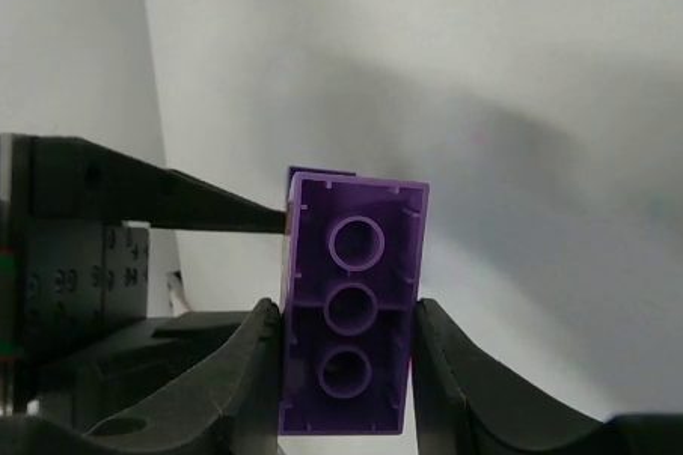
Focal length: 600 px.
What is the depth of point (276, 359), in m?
0.122
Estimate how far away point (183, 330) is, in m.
0.203
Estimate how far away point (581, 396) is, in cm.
19.6
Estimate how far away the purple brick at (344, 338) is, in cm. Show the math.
Actual span ≈ 6.0 cm
Opposite edges: (335, 433), (360, 178)
Span in pixels = sqrt((360 - 335)^2 + (433 - 178)^2) = 256 px
Depth = focal length * actual span / span in pixels = 600 * 6.0 / 256 = 14.1 cm
